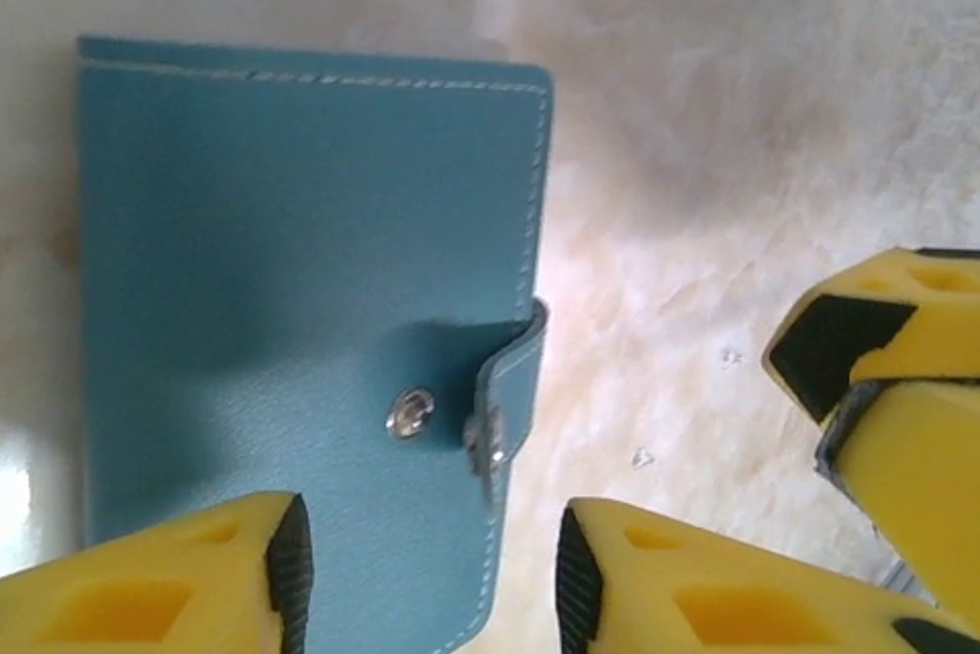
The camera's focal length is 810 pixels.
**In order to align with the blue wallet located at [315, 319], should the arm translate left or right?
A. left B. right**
A.

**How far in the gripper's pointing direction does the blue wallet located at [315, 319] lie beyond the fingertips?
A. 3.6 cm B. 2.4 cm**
B.

